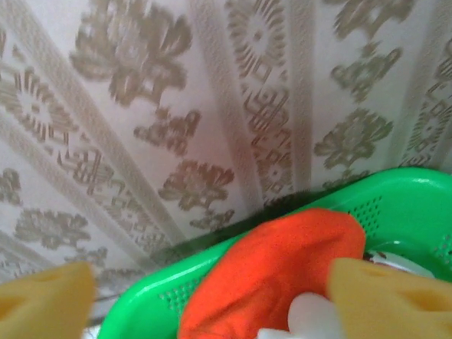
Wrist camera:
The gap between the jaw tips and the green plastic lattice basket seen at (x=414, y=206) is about 293 mm.
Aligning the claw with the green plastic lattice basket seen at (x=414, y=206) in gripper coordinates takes 209 mm to the right and 98 mm down.
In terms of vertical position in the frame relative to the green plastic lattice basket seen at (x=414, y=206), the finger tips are further down.
